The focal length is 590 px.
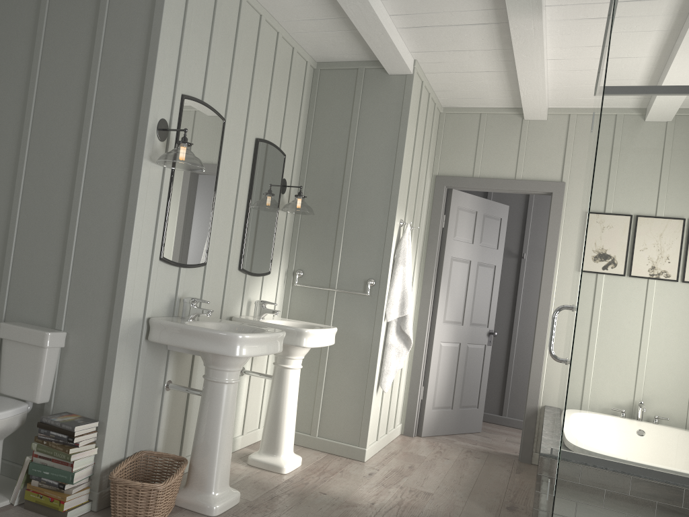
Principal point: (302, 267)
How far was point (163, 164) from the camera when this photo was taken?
2.87 m

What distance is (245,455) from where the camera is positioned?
386cm

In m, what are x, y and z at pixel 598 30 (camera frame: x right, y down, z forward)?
(1.66, -1.33, 3.34)

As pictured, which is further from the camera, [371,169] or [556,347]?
[556,347]

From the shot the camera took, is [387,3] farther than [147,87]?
Yes

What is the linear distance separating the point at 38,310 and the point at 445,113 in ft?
11.8

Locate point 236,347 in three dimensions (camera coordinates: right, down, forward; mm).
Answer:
(-304, 362, 2719)

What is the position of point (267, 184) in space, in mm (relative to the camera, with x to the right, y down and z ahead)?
(-231, -544, 3894)

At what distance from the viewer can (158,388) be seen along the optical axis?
10.1 feet

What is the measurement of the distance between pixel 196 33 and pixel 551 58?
226 centimetres

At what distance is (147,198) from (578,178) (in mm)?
3398

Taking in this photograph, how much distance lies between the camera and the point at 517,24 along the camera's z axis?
125 inches

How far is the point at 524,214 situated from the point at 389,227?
2496 mm

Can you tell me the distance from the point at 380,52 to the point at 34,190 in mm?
2249

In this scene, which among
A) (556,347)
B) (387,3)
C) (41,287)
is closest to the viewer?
(41,287)

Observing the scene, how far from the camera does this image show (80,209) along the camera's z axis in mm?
2896

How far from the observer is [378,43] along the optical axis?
3.67 m

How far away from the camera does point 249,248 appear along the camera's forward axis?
3.76 metres

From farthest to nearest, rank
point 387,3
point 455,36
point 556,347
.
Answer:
point 556,347, point 455,36, point 387,3

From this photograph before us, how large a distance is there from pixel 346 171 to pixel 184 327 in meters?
1.95

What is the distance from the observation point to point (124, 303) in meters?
2.75

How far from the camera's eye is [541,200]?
5921mm

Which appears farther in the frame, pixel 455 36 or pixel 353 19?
pixel 455 36
